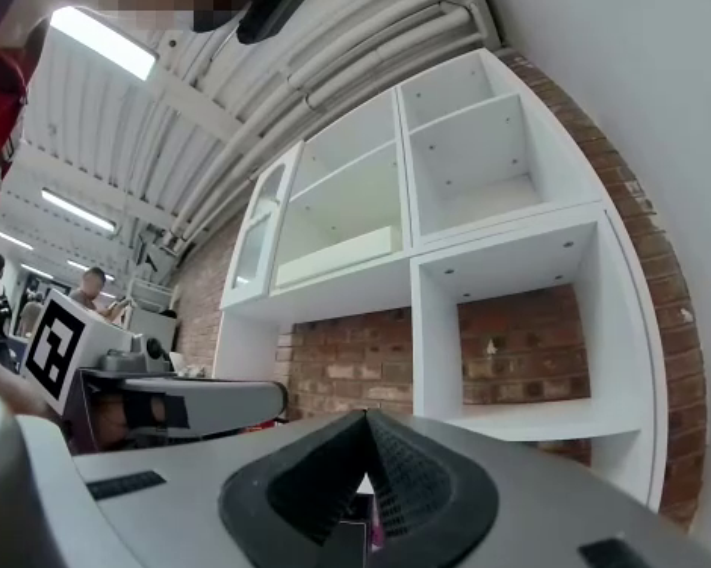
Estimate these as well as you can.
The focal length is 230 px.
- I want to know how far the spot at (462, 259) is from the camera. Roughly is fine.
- about 13 inches
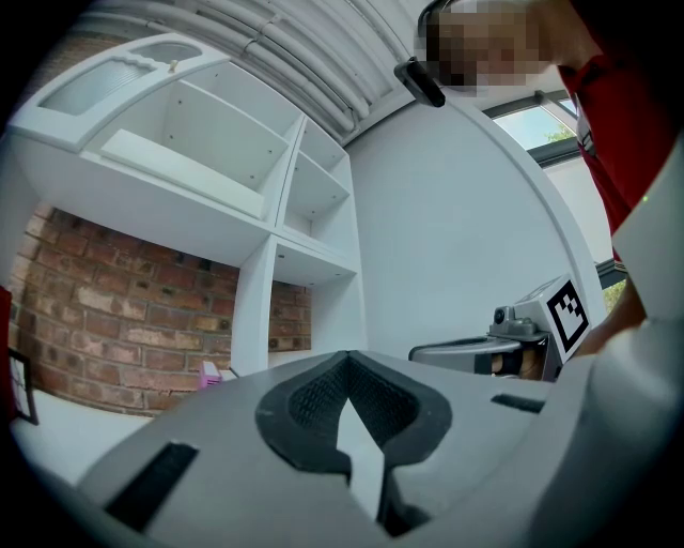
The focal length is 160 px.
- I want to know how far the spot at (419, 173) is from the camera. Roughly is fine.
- about 32 inches
